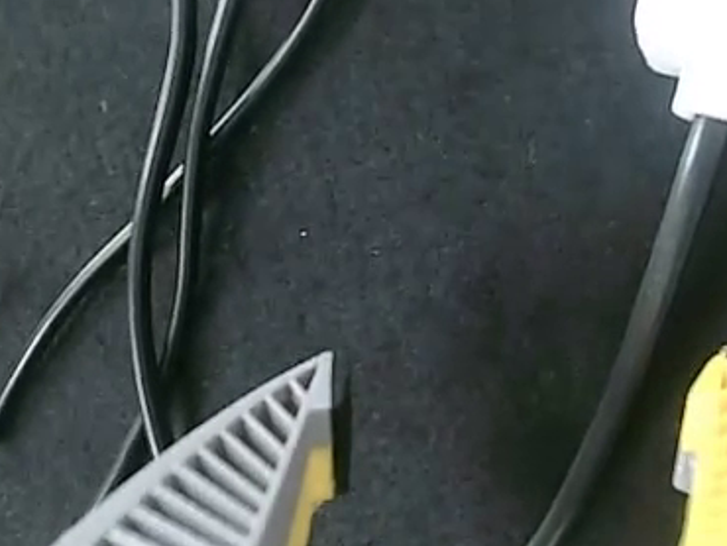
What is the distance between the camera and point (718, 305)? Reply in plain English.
The estimated depth of point (718, 305) from the camera is 13.5 centimetres.

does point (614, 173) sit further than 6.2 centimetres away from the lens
Yes

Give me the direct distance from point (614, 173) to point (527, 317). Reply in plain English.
Taking depth into account, point (614, 173) and point (527, 317) are 2.7 centimetres apart.

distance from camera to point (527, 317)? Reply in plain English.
In this image, the depth of point (527, 317) is roughly 14.5 centimetres.

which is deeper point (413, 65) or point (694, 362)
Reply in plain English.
Of point (413, 65) and point (694, 362), the camera is farther from point (413, 65).

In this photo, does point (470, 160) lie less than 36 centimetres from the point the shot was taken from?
Yes

